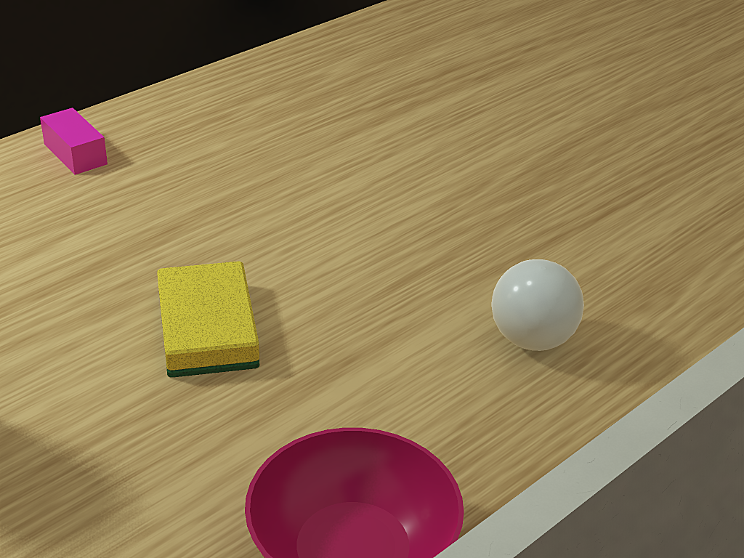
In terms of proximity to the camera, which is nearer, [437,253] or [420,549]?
[420,549]

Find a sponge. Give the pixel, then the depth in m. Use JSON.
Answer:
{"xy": [207, 320], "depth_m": 0.853}

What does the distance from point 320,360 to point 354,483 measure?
0.435ft

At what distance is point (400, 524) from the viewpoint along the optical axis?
732 millimetres

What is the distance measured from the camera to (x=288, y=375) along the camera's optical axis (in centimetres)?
84.4

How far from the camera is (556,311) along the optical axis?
83.3 centimetres

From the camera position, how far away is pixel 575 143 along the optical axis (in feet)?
3.664

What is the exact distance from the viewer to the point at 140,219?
0.993m

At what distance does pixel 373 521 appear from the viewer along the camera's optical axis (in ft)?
2.409

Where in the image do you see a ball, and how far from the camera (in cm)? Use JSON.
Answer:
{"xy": [538, 304], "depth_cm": 83.2}

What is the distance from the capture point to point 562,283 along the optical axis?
0.839 m

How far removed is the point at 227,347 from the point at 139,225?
20.2cm

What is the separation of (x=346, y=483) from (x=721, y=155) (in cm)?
55.3

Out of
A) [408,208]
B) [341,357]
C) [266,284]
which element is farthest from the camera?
[408,208]

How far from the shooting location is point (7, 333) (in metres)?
0.871

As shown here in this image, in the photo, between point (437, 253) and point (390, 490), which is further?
point (437, 253)

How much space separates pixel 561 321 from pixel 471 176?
0.261 metres

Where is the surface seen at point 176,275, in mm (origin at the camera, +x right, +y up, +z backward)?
(-148, 3, -894)

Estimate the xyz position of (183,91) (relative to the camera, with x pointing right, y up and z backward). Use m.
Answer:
(-0.186, 0.186, -1.172)
